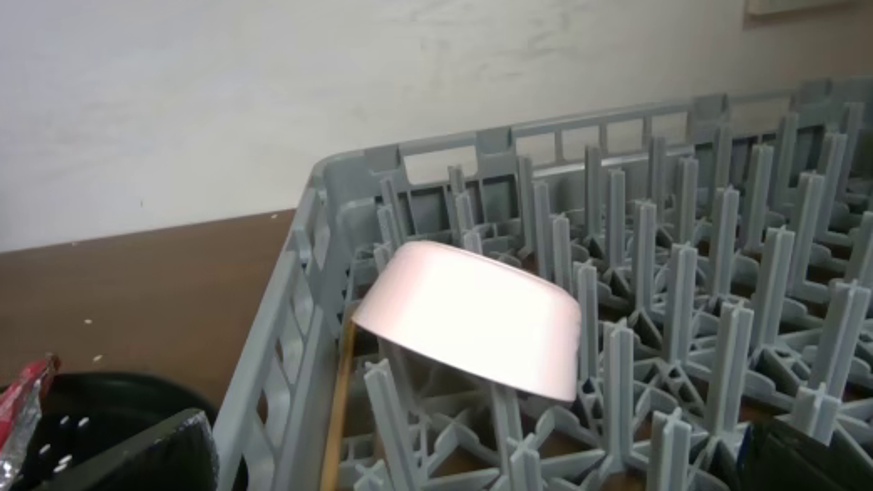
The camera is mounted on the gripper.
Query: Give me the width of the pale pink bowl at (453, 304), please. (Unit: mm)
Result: About 51 millimeters across.
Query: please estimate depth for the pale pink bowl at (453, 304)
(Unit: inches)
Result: The camera is 9.3 inches from the pale pink bowl at (453, 304).
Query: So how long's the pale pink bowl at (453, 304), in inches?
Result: It's 3.9 inches long.
